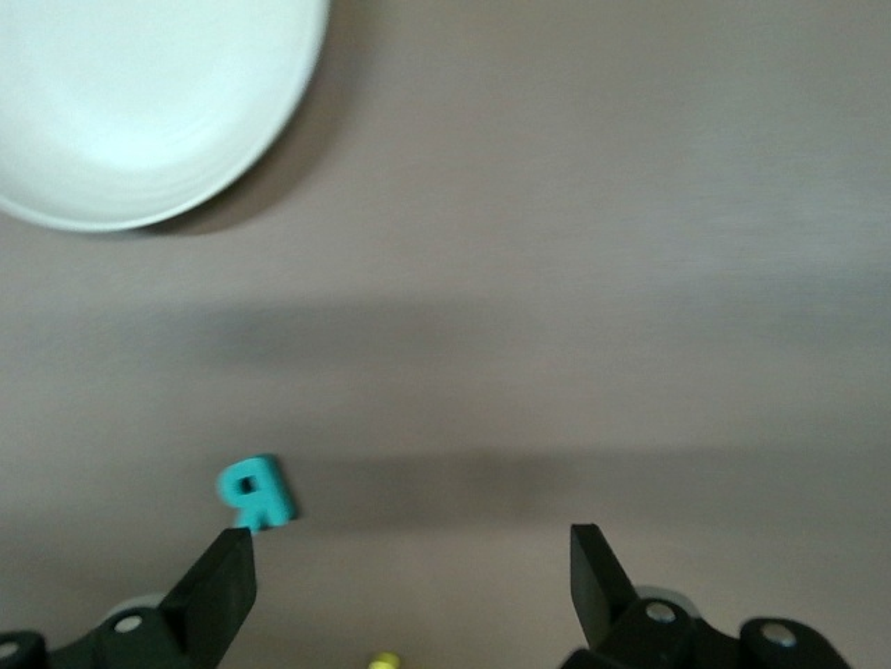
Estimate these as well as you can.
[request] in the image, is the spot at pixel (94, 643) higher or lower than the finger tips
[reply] lower
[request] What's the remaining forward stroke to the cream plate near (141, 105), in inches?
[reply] approx. 4.0 in
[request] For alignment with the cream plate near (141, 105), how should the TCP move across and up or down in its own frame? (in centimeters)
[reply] left by 12.9 cm / up by 15.6 cm
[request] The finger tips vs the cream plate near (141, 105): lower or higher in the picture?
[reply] lower
